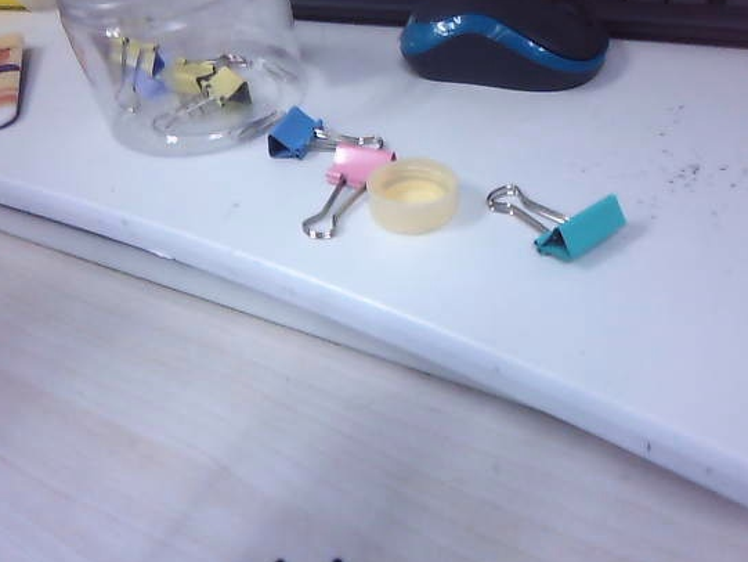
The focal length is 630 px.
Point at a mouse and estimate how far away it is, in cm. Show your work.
Position in the image: (539, 42)
Edges: (401, 42), (607, 42)
Size in pixels = 607 - 401 = 206 px
Actual size ≈ 9.5 cm
Distance from the camera = focal length × actual size / size in pixels = 630 × 9.5 / 206 = 29.1 cm
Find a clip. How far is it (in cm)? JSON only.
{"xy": [356, 162], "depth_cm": 25.2}
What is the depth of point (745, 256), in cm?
20.2
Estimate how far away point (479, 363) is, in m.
0.190
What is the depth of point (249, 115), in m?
0.293
